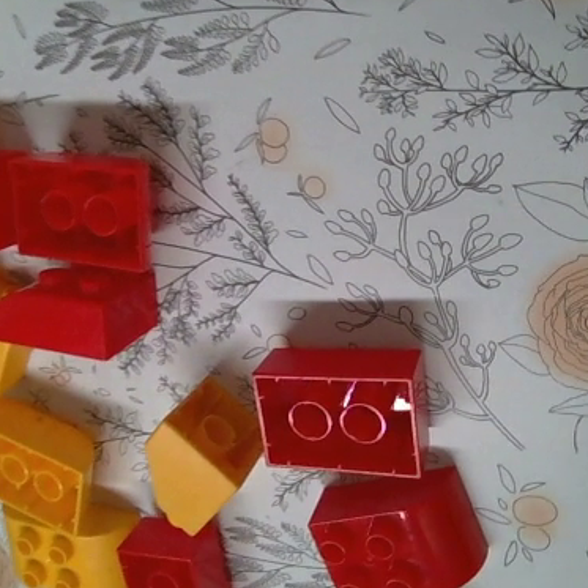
From the camera's viewpoint, on which side of the orange lego near x=205, y=448 is the red lego near x=341, y=409 located: left or right?
Options: left | right
Answer: right
If the frame were rotated by one half-turn, where would the red lego near x=341, y=409 sit relative to the orange lego near x=205, y=448, right or left?
Options: left | right
Answer: left
